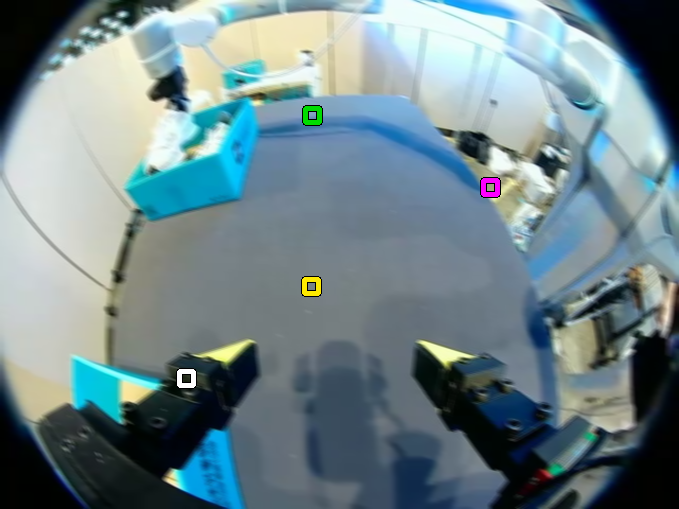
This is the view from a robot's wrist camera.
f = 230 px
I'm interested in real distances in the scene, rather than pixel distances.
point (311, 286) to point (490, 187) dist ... 210.2 cm
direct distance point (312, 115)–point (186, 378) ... 87.0 cm
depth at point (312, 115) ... 70.6 cm
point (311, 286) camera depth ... 37.3 cm
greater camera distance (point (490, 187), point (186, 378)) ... point (490, 187)
